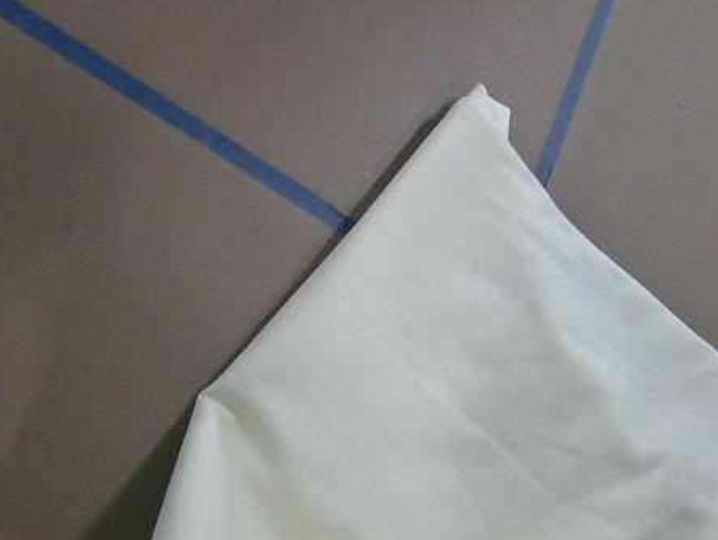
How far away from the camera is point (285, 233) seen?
0.332m

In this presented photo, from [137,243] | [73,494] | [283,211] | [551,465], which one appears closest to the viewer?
[73,494]

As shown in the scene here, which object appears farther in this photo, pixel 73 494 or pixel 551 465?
pixel 551 465

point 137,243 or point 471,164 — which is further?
point 471,164

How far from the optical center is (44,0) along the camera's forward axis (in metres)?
0.304

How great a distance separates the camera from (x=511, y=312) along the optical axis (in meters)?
0.374

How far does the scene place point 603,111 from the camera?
430 mm

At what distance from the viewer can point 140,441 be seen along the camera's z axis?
0.289m

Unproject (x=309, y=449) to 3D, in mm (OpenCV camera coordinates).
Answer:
(-21, 76, 317)

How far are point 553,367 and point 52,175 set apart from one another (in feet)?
0.821

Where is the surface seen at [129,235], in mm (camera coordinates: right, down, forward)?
(-94, -14, 302)

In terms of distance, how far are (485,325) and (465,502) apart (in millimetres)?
82

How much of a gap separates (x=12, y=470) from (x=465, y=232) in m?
0.227

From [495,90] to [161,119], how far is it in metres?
0.181

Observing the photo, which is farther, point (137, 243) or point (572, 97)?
point (572, 97)

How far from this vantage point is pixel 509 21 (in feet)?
1.356

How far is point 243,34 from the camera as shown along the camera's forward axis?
341 mm

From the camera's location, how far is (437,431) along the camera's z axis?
344 millimetres

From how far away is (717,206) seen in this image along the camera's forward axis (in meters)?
0.456

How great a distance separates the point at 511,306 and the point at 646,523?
0.128 metres

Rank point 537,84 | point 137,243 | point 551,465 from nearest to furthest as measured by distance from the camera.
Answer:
point 137,243 < point 551,465 < point 537,84

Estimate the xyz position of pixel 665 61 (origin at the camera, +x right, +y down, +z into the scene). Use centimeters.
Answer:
(18.5, -12.6, 46.1)

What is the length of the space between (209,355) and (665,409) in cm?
24.4
